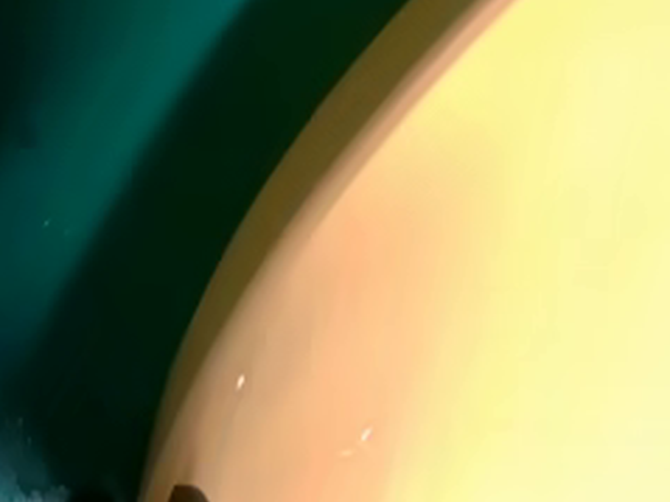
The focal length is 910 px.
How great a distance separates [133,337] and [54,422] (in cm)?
1.2

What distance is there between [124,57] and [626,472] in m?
0.085

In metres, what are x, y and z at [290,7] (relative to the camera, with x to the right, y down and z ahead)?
(-0.004, -0.020, 0.075)

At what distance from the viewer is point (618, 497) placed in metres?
0.125

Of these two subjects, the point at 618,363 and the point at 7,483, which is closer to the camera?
the point at 7,483

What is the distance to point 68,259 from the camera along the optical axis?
0.079 metres

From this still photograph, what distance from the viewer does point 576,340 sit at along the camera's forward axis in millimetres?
108

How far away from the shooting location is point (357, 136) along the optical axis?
8.3 cm

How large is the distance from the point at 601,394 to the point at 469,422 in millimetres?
17

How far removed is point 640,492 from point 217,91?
82mm

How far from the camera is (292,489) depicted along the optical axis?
10.2cm

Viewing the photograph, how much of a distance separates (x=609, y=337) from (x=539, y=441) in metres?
0.015

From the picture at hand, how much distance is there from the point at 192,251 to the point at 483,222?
2.9 cm

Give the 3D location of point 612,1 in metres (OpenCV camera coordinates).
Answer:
(0.024, -0.023, 0.088)

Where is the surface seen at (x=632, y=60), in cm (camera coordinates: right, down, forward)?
(2.7, -1.8, 9.2)

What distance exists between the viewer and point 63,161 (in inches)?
2.91

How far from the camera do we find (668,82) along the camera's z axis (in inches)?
3.74

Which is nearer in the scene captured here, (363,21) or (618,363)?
(363,21)

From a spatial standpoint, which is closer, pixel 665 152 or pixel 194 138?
pixel 194 138

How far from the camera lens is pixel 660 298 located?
110 mm

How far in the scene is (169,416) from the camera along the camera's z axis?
0.301ft
